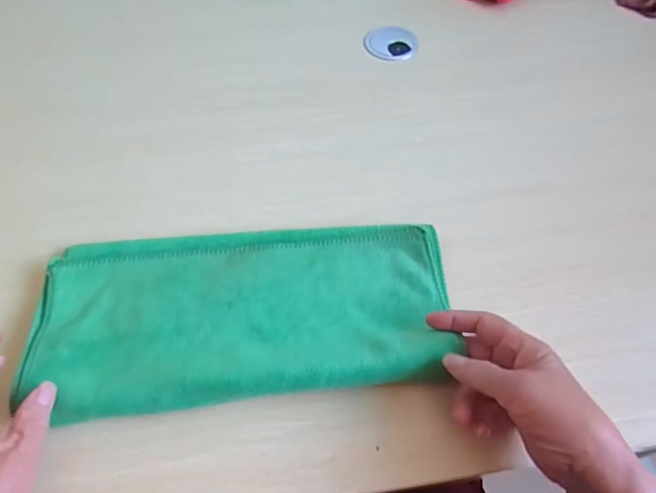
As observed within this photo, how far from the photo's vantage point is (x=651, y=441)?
0.37 metres

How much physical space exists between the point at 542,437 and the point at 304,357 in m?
0.17

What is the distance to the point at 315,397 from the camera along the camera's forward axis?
378 millimetres

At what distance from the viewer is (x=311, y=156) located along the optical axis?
20.93 inches

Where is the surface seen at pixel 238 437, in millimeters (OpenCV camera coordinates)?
(-67, 142, 364)

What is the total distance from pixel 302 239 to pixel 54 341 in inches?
8.51

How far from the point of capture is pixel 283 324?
15.66 inches

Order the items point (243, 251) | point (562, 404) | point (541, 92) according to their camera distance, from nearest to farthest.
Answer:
point (562, 404), point (243, 251), point (541, 92)

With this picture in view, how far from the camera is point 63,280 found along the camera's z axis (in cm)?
41.6

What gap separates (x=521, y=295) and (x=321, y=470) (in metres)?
0.24

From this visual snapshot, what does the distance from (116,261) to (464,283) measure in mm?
318

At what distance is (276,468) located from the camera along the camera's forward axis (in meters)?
0.35

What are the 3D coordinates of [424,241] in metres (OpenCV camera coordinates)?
(0.086, -0.005, 0.438)

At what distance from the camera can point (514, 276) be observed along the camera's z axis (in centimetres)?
46.2

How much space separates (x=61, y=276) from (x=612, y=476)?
0.43 m

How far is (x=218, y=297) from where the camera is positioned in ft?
1.35

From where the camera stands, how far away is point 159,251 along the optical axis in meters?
0.44

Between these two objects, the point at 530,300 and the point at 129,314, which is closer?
the point at 129,314

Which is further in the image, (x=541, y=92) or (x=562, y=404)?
(x=541, y=92)

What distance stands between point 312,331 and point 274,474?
0.354ft

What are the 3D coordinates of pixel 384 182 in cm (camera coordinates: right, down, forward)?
(5.9, -6.8, 51.3)

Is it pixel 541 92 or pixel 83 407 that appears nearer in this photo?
pixel 83 407

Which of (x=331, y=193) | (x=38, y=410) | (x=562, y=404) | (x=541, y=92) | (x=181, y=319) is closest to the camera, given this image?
(x=562, y=404)
